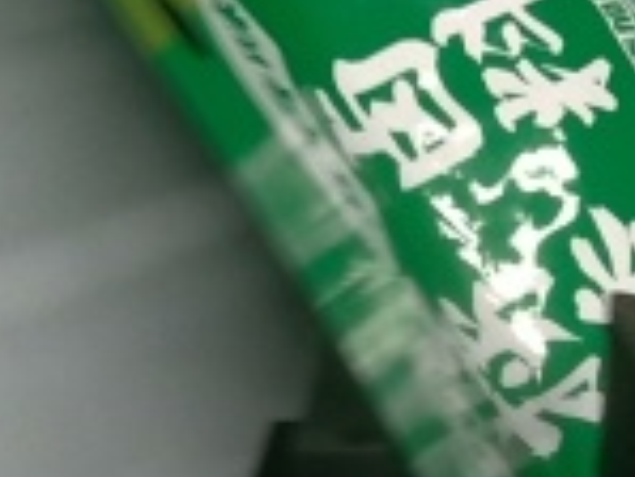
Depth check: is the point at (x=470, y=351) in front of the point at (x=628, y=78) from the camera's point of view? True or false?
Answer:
True.
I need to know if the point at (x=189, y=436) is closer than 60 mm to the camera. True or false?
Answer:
False.
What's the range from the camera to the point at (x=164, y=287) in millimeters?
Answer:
114 mm.
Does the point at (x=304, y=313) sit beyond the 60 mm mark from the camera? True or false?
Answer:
True.
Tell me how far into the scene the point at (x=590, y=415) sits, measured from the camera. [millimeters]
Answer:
99 mm.
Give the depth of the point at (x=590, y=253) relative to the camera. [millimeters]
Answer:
125 mm.
